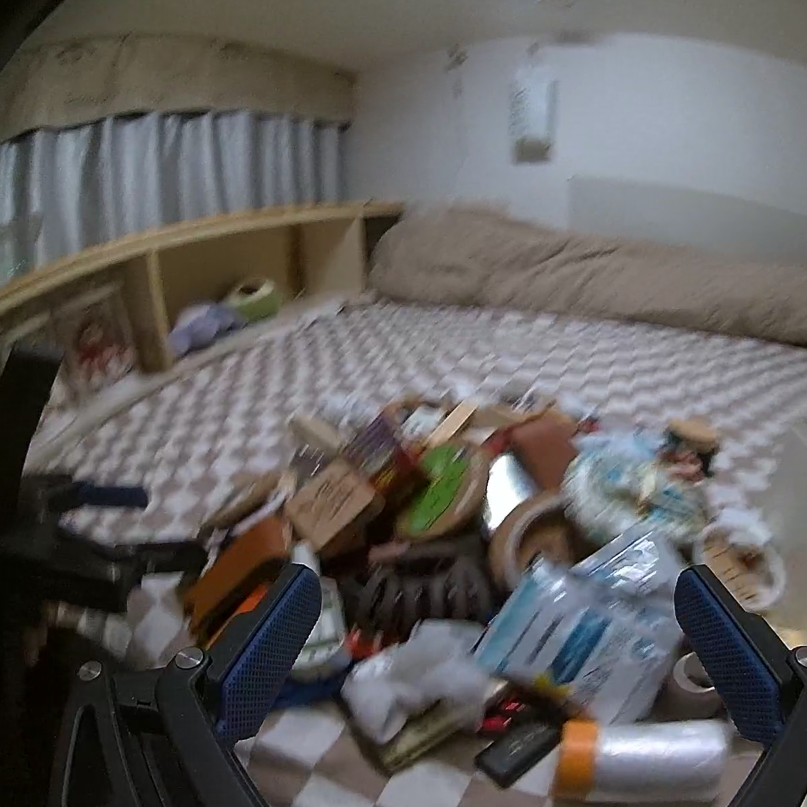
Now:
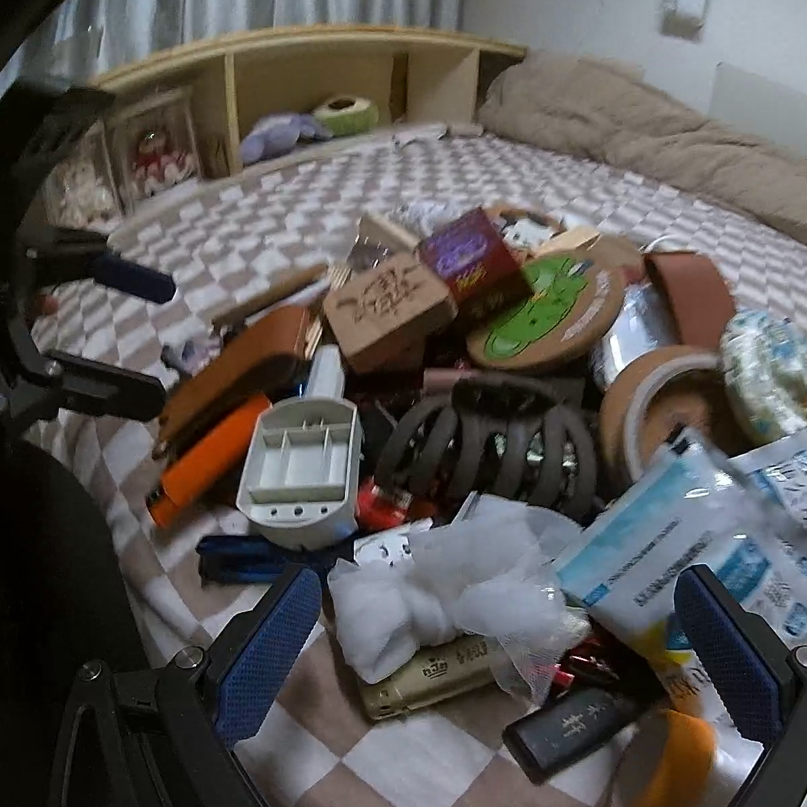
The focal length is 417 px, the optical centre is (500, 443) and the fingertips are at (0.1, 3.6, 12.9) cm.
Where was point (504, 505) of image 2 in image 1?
[437, 624]
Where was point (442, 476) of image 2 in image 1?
[396, 620]
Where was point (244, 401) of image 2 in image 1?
[252, 590]
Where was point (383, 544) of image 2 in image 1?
[372, 662]
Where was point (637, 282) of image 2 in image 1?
[501, 452]
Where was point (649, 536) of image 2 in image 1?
[524, 625]
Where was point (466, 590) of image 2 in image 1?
[427, 673]
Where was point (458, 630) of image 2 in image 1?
[428, 698]
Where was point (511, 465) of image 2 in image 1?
[436, 602]
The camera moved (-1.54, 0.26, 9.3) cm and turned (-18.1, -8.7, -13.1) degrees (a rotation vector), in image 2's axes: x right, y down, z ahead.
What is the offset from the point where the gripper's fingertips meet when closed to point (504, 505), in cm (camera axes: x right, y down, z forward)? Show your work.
Same point in image 1: (437, 624)
Lens distortion: too large to triangulate
Depth by eye ~ 12.9 cm
Right of the camera = (x - centre x) * depth / focal length = (504 - 500) * 12.9 / 417 = 0.1 cm
Down from the camera = (y - centre y) * depth / focal length = (505 - 443) * 12.9 / 417 = 1.9 cm
Offset = (right, down, depth) - fingertips = (0.1, 1.9, 12.9) - (0.1, 3.6, 12.9) = (0.0, -1.7, 0.0) cm
If I closed now, would that point be between the fingertips? maybe
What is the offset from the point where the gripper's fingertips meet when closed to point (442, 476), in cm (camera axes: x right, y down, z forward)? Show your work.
Same point in image 1: (396, 620)
Lens distortion: too large to triangulate
Depth by eye ~ 14.1 cm
Right of the camera = (x - centre x) * depth / focal length = (442 - 500) * 14.1 / 417 = -2.0 cm
Down from the camera = (y - centre y) * depth / focal length = (476 - 443) * 14.1 / 417 = 1.1 cm
Offset = (right, down, depth) - fingertips = (-2.0, 1.1, 14.1) - (0.1, 3.6, 12.9) = (-2.1, -2.5, 1.2) cm
If I closed now, would that point be between the fingertips? no
